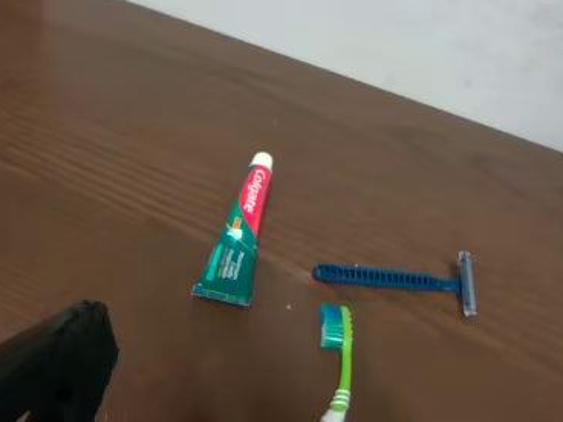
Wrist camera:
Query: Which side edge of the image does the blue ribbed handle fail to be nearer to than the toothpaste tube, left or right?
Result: Left
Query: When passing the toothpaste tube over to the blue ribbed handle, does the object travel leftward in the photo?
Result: No
